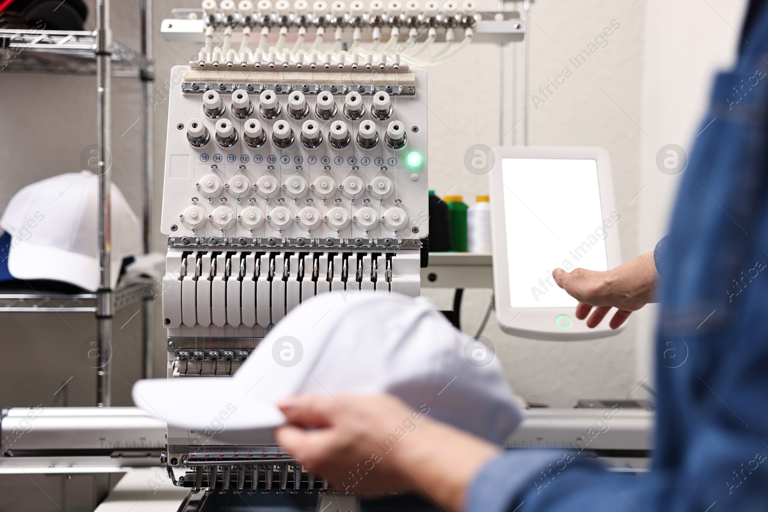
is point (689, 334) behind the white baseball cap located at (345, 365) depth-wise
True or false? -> False
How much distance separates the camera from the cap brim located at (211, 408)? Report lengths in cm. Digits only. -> 52.5
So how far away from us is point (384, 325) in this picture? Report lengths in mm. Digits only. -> 493
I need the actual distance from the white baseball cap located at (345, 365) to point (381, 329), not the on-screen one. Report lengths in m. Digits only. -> 0.036
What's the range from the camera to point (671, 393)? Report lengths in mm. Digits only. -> 390
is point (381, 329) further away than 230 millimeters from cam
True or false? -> True
